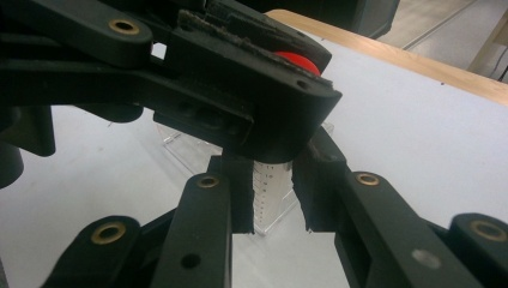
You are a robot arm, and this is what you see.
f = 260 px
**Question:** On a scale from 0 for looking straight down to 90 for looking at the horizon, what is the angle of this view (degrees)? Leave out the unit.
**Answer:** 43

